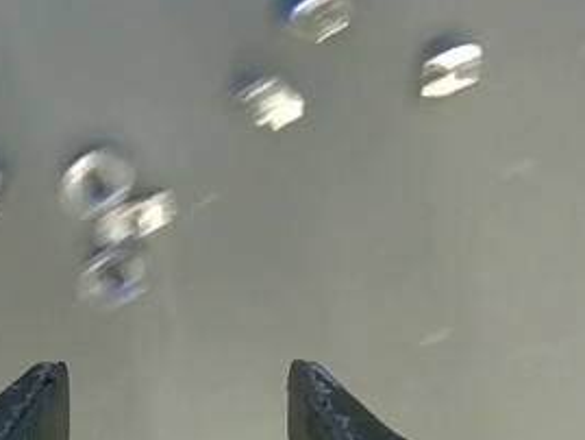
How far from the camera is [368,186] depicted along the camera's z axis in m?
0.210

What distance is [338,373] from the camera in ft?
0.701

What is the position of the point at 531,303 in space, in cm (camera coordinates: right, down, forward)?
(5.9, 2.1, 22.2)

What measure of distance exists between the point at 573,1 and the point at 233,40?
8.2cm

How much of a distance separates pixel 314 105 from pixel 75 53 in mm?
57

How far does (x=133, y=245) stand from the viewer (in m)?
0.198

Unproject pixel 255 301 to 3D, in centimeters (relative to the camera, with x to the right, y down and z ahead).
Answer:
(-0.9, 2.0, 20.7)

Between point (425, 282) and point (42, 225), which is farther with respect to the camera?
point (425, 282)

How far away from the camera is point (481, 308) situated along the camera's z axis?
0.719ft

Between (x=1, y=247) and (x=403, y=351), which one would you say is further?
(x=403, y=351)

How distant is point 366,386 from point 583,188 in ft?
0.237

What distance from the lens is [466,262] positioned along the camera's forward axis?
0.217m

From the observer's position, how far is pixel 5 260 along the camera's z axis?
0.194 metres

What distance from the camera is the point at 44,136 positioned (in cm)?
19.3

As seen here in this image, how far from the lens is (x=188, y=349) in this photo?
0.673 feet

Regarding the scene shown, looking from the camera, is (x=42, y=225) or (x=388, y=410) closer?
(x=42, y=225)

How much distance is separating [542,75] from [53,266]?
0.412 ft

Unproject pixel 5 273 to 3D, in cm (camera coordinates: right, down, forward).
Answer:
(-6.8, 1.3, 19.4)

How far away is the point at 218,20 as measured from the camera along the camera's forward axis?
199 millimetres

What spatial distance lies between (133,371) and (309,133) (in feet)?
0.233

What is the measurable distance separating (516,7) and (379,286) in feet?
0.240
